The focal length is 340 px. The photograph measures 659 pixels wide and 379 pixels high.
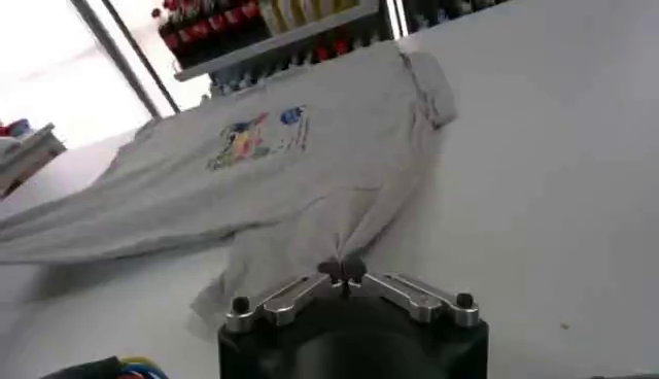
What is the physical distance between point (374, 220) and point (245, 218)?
0.142 m

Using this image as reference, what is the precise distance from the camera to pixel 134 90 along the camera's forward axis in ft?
7.013

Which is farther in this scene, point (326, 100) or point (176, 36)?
point (176, 36)

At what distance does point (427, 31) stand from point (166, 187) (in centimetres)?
50.1

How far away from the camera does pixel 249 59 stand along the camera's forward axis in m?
1.550

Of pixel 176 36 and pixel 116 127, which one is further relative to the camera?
pixel 116 127

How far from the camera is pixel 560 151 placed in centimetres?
28.5

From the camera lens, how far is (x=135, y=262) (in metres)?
0.372

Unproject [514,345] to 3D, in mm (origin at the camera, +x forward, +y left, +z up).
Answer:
(189, -101, -83)

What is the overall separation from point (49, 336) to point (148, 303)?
109 mm

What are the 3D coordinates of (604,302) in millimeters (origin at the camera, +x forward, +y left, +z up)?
(191, -154, -60)

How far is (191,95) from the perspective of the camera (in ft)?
7.085

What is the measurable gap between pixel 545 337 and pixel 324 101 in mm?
415

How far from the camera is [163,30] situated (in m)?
1.351

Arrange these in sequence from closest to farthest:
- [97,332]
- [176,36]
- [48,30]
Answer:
[97,332]
[176,36]
[48,30]

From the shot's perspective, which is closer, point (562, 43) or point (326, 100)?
point (562, 43)

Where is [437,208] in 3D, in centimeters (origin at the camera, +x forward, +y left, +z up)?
(28.5, -8.7, -1.0)

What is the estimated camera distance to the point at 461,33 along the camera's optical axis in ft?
1.774

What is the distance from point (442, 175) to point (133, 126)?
2580 millimetres

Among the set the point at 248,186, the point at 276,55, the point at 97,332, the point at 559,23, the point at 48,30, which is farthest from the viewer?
the point at 48,30

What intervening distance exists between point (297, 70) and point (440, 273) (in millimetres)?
521

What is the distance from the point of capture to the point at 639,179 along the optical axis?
24.1 centimetres

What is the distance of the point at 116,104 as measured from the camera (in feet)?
7.441
